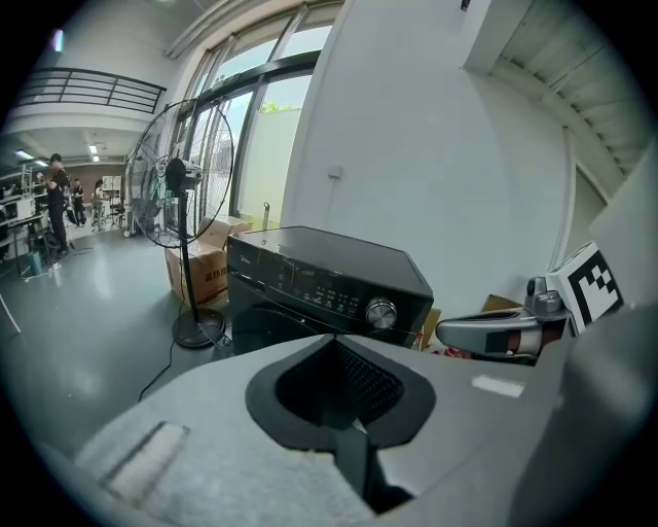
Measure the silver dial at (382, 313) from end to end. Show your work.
True span: about 6.5 cm
Opposite edges: (365, 313), (396, 313)
Span in the image = 396 - 365 = 31 px
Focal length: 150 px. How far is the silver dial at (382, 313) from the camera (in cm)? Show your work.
Distance = focal length * true span / span in the image = 150 * 6.5 / 31 = 31.5 cm
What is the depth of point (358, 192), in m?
0.992
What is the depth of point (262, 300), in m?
0.424
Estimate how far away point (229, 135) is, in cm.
154.1
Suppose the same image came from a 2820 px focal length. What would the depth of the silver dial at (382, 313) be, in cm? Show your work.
Distance = focal length * true span / span in the image = 2820 * 6.5 / 31 = 591.3 cm
